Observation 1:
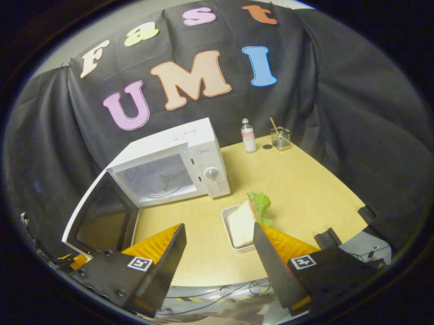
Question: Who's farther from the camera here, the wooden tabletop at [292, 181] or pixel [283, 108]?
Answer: Pixel [283, 108]

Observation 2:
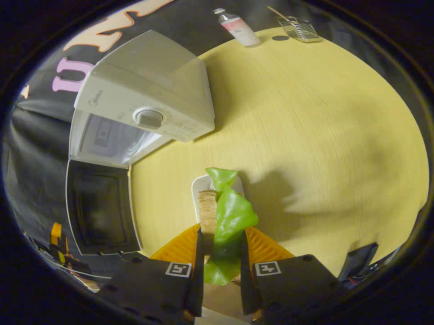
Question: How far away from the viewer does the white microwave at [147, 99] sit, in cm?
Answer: About 15.8 cm

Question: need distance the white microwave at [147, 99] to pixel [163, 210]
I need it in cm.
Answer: About 30.2 cm

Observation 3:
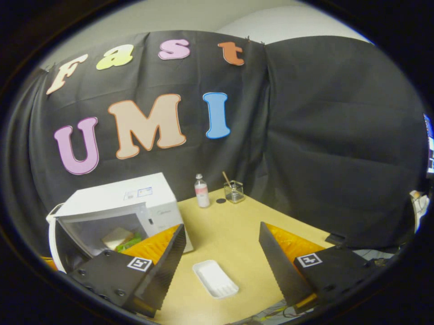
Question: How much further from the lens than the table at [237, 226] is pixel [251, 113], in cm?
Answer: About 33.4 cm

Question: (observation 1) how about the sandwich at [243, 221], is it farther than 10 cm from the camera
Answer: Yes

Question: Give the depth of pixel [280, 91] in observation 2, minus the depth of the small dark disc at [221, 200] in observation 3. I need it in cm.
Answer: -54.6 cm

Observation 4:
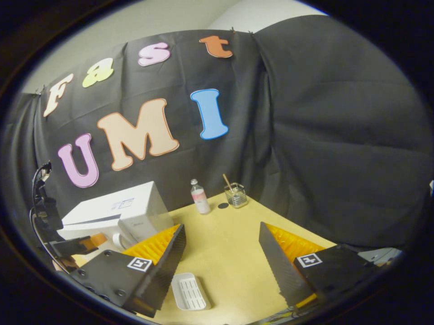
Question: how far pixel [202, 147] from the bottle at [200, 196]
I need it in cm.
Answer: About 28.7 cm

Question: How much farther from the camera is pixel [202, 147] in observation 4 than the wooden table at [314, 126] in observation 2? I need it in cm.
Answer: 57.3 cm

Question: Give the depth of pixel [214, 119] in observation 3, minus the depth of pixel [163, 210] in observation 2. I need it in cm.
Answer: 45.1 cm

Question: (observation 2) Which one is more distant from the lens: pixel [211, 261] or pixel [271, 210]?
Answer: Pixel [271, 210]

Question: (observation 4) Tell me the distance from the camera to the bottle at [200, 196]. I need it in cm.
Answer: About 63.9 cm

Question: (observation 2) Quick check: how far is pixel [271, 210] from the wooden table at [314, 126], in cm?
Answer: About 16.1 cm

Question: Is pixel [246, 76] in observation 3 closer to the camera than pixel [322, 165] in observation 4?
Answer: No

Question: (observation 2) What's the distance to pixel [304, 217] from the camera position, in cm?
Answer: About 16.7 cm

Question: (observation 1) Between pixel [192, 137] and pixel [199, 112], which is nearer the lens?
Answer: Pixel [192, 137]

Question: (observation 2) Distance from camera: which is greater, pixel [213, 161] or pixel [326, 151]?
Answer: Pixel [213, 161]

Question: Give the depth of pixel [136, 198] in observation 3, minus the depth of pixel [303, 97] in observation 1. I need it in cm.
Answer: -37.8 cm

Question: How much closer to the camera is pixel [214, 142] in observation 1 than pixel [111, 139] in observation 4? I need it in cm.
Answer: 16.0 cm

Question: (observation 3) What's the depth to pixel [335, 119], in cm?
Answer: About 57.4 cm

